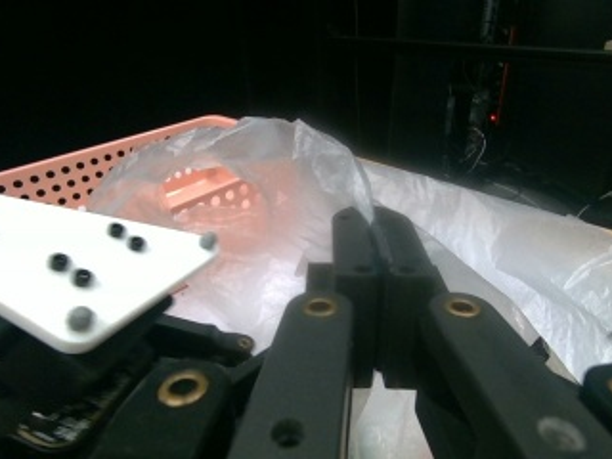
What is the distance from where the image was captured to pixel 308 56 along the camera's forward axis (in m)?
1.481

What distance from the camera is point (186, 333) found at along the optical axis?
0.559ft

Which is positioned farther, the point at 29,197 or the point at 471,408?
the point at 29,197

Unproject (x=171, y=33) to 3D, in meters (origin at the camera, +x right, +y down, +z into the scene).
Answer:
(-0.385, -0.564, 1.217)

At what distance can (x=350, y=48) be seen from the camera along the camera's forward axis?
135.7 cm

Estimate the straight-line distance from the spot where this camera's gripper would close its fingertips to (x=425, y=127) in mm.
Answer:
1659

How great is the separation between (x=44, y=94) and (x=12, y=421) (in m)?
1.140

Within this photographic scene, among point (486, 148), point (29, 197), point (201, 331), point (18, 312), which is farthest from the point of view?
point (486, 148)

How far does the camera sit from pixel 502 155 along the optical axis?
6.207 feet

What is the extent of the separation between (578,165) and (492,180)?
1.239 feet

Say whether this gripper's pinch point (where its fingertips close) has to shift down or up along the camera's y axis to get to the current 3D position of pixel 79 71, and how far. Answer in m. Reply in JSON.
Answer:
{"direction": "up", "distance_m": 0.404}

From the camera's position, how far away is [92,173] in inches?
18.59

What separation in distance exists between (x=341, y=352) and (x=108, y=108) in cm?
127.2

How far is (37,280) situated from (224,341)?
87 mm

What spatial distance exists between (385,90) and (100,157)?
1.196 meters

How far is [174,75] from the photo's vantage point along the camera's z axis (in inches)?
50.01

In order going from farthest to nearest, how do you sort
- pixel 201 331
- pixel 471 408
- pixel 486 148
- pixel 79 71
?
pixel 486 148
pixel 79 71
pixel 201 331
pixel 471 408

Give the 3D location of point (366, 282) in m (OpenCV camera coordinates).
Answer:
(0.012, 0.010, 0.081)

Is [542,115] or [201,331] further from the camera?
[542,115]

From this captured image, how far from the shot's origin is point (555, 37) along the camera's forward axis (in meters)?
1.603

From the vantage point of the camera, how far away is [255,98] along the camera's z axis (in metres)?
1.554

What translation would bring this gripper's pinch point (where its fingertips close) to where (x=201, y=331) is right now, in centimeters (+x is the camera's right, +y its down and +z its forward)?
(-5.9, 3.6, 6.2)

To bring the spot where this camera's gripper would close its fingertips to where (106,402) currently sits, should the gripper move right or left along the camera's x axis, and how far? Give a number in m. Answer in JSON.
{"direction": "left", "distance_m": 0.076}

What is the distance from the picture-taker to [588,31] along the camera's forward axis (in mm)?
1484

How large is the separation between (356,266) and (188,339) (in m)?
0.110

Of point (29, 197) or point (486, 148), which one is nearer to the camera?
point (29, 197)

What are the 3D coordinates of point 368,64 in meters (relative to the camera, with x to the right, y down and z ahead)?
(0.221, -0.583, 1.450)
